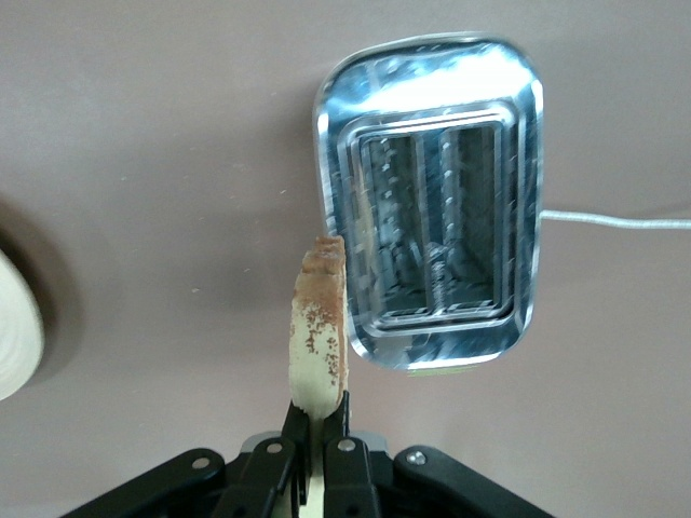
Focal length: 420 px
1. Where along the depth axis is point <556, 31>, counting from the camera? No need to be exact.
~408 millimeters.
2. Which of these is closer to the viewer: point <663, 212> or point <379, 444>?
Point <379, 444>.
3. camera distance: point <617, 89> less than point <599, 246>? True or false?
True.
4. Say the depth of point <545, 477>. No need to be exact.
~638 millimeters.
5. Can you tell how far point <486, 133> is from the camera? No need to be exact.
~290 millimeters.
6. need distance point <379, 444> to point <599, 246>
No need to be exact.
~453 millimeters.
